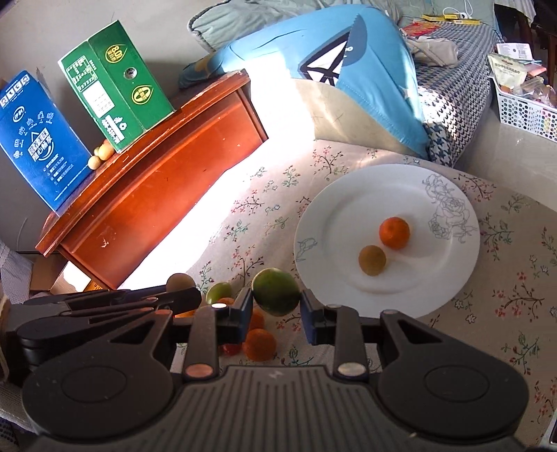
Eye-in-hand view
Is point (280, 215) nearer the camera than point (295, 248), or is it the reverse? point (295, 248)
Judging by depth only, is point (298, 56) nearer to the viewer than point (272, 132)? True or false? True.
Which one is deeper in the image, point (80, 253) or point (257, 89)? point (257, 89)
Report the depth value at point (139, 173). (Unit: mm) 385
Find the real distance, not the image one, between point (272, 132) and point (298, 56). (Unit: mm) 211
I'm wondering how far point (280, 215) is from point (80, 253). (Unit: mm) 350
